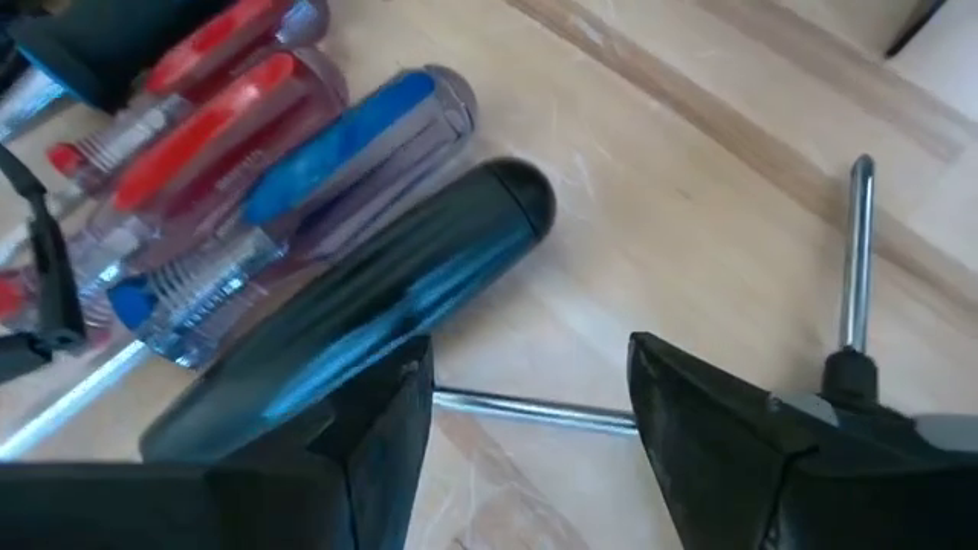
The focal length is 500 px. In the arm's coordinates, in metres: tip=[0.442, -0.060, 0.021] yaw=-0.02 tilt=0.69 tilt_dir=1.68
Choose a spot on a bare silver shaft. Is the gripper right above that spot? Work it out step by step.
Bare silver shaft: at (853, 327)
Spot straight below the gripper: (534, 375)
Error right in the picture: about 0.089 m
Error up in the picture: about 0.013 m
Picture right, in the arm's axes = (cos(yaw), sin(yaw)) = (cos(-0.02), sin(-0.02)) = (1.000, -0.020)
Picture up, in the arm's axes = (-sin(yaw), cos(yaw)) = (0.020, 1.000)
Move = error right * picture right + error up * picture up = 0.089 * (1.000, -0.020) + 0.013 * (0.020, 1.000) = (0.089, 0.011) m
New position = tip + move = (0.442, -0.060) + (0.089, 0.011) = (0.531, -0.049) m
Distance to move = sqrt(0.089^2 + 0.011^2) = 0.090 m
Lined up (within 0.02 m)? 0.090 >= 0.02, so no
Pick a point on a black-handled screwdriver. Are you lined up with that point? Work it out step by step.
Black-handled screwdriver: at (89, 46)
Spot straight below the gripper: (534, 375)
Error right in the picture: about -0.132 m
Error up in the picture: about 0.095 m
Picture right, in the arm's axes = (cos(yaw), sin(yaw)) = (cos(-0.02), sin(-0.02)) = (1.000, -0.020)
Picture up, in the arm's axes = (-sin(yaw), cos(yaw)) = (0.020, 1.000)
Move = error right * picture right + error up * picture up = -0.132 * (1.000, -0.020) + 0.095 * (0.020, 1.000) = (-0.130, 0.098) m
New position = tip + move = (0.442, -0.060) + (-0.130, 0.098) = (0.312, 0.038) m
Distance to move = sqrt((-0.130)^2 + 0.098^2) = 0.163 m
Lined up (within 0.02 m)? 0.163 >= 0.02, so no
